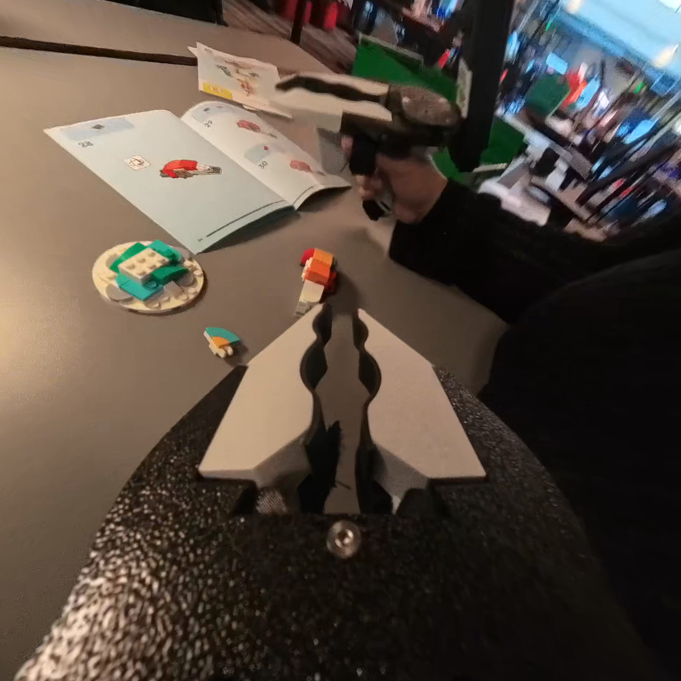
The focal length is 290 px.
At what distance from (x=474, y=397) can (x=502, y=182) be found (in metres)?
1.12

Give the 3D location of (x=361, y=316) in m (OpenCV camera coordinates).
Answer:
(0.009, -0.010, 0.124)

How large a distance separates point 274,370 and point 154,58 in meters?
0.55

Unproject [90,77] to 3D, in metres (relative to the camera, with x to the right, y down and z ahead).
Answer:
(-0.266, -0.280, 0.305)

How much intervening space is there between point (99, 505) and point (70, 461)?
0.03 m

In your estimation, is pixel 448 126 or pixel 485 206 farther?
pixel 485 206

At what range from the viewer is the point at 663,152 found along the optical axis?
155.6cm

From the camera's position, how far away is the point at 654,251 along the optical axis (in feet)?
0.81

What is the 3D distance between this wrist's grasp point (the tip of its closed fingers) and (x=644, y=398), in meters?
0.17

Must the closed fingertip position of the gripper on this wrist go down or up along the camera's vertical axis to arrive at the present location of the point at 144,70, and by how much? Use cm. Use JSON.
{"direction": "up", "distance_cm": 32.3}

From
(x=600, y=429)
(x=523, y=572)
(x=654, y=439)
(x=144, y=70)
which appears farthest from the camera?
(x=144, y=70)

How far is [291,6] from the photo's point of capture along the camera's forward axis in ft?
13.53

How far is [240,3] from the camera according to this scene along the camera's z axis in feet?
12.20

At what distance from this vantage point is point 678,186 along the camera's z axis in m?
3.58

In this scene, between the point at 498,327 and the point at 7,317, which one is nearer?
the point at 7,317

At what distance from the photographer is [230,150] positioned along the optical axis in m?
0.31

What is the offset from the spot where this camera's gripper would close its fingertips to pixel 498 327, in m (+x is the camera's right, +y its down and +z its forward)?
(0.180, 0.001, 0.174)

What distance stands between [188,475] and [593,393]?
0.736 feet

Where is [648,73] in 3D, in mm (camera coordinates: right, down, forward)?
(3811, -3310, 3539)

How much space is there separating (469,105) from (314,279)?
19.0cm

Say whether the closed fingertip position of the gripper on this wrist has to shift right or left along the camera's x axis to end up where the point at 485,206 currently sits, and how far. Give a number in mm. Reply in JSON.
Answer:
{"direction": "right", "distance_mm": 147}

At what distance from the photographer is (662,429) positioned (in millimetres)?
143

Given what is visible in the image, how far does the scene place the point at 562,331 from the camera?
22.0cm

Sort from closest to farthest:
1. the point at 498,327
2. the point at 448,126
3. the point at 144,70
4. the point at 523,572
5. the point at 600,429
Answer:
the point at 523,572
the point at 600,429
the point at 448,126
the point at 498,327
the point at 144,70

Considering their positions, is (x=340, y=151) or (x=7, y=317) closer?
(x=7, y=317)

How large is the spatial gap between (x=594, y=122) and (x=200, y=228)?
537.4 centimetres

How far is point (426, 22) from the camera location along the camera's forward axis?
11.351 feet
